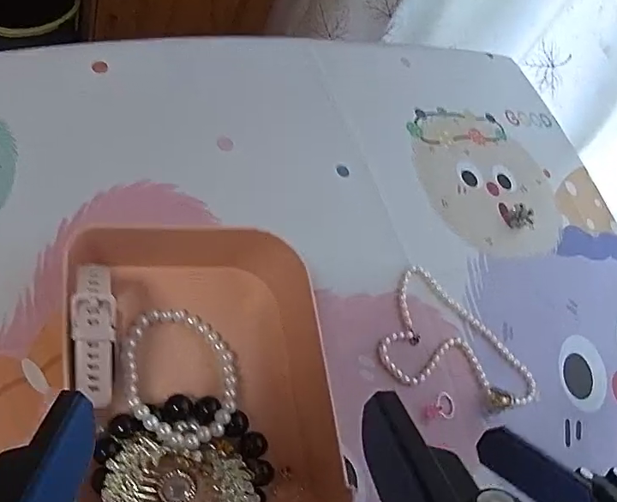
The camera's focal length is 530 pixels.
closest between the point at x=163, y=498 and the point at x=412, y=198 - The point at x=163, y=498
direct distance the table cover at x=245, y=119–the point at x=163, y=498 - 0.28 m
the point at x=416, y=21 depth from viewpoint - 0.65 m
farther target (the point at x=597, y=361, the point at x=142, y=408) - The point at x=597, y=361
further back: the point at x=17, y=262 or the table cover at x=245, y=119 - The table cover at x=245, y=119
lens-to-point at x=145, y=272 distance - 0.30 m
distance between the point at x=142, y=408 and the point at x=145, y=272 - 0.09 m
